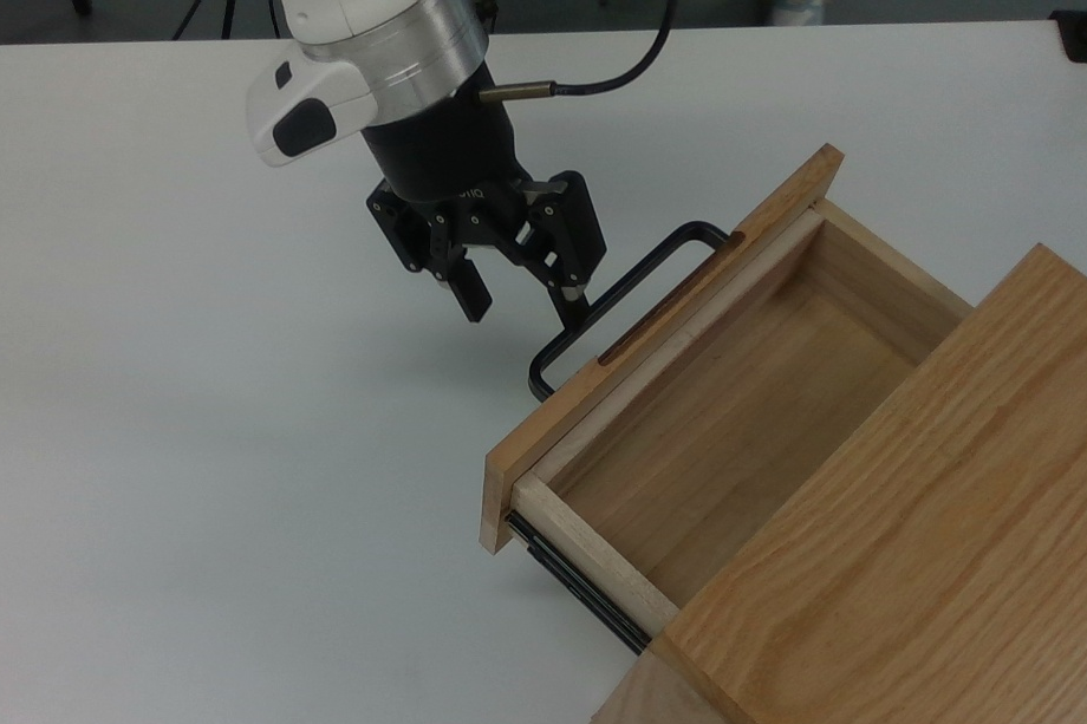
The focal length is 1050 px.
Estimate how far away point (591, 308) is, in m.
0.628
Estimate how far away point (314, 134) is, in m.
0.523
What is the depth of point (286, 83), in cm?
52.0
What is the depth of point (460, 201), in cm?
58.9
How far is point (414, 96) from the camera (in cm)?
51.0
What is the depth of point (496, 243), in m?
0.593
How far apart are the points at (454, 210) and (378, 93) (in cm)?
10.5
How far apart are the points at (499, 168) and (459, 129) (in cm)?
3.5
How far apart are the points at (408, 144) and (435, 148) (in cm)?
1.4
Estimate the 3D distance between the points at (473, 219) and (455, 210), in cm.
2.1
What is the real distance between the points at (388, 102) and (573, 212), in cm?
11.6
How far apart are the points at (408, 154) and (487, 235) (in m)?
0.072
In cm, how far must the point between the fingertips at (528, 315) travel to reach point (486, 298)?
3.7
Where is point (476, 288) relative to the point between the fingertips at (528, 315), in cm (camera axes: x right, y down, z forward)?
-3.3, -1.9, 1.3
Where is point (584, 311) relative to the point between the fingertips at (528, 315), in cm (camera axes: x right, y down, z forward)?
3.0, 0.1, -3.9
